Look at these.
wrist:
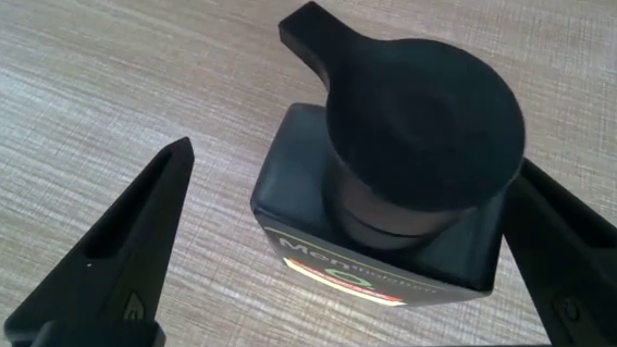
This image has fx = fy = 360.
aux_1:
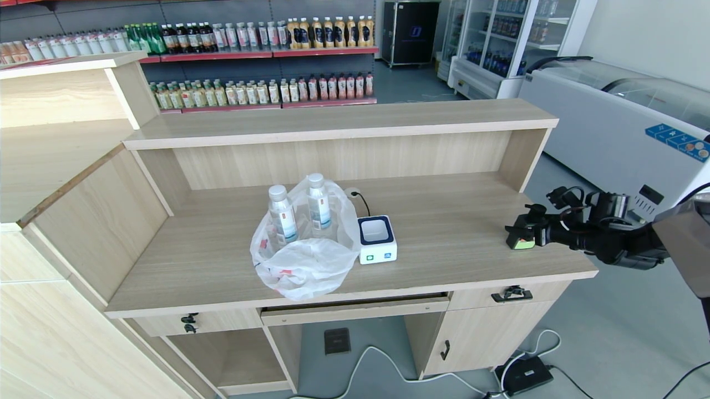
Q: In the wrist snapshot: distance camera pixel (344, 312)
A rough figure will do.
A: 175 millimeters
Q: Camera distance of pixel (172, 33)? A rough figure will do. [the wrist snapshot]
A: 220 millimeters
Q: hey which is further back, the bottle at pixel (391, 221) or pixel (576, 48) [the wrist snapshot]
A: pixel (576, 48)
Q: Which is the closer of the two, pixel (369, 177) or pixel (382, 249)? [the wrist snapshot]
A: pixel (369, 177)
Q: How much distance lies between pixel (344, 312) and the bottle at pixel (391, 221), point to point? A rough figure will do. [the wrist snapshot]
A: 129 millimeters
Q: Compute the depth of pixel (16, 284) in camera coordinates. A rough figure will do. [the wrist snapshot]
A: 177 millimeters
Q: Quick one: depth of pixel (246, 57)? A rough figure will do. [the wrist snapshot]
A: 217 millimeters
